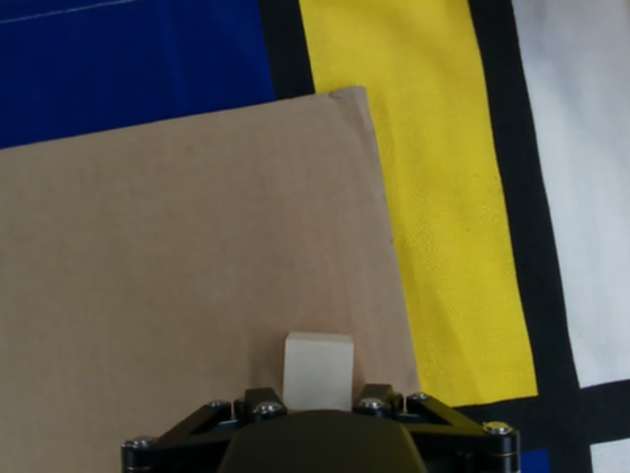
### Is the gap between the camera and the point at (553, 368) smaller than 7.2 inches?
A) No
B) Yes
A) No

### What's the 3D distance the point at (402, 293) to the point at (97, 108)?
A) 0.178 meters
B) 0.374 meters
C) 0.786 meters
A) 0.178 meters

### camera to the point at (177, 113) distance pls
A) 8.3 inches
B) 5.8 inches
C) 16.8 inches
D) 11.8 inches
D) 11.8 inches

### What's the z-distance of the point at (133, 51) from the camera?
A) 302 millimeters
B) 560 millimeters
A) 302 millimeters

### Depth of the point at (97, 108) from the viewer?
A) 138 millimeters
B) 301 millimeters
B) 301 millimeters

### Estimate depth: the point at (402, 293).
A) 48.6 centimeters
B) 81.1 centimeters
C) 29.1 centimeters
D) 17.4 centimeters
C) 29.1 centimeters

